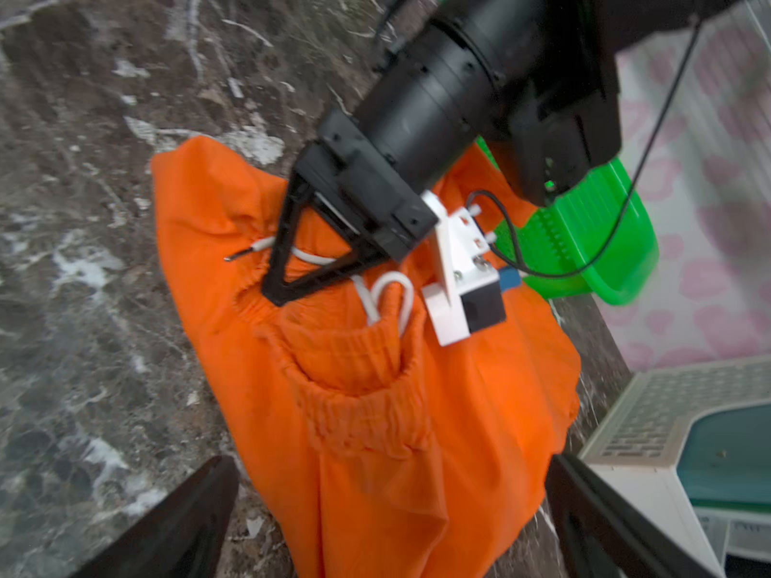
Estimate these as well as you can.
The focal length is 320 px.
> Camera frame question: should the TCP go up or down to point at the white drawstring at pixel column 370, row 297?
Up in the wrist-cam view.
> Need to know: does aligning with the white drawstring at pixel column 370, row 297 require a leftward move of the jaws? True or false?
true
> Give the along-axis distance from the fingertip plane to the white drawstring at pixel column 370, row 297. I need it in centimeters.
Something like 7.8 centimetres.
